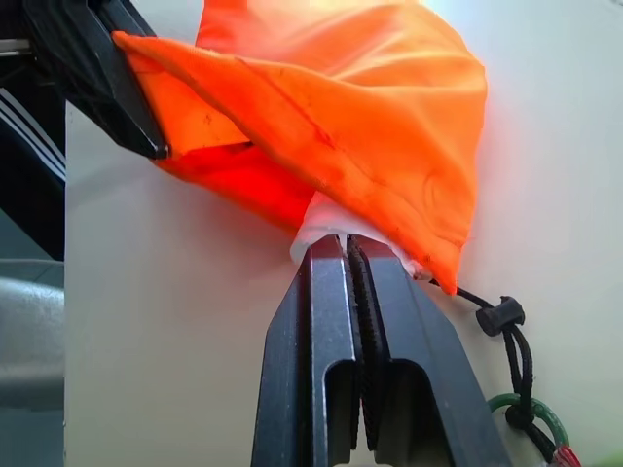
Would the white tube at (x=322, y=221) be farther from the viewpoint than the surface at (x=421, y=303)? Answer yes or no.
Yes.
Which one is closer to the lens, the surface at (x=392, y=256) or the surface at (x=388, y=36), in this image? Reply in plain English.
The surface at (x=392, y=256), by the look of it.
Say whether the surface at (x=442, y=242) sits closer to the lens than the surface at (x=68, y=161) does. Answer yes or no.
Yes.
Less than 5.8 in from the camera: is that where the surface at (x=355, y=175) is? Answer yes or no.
Yes.
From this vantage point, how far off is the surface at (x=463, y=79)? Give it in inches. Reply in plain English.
6.9 in or so.
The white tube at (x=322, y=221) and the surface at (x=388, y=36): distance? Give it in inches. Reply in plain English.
Estimated: 4.6 in.
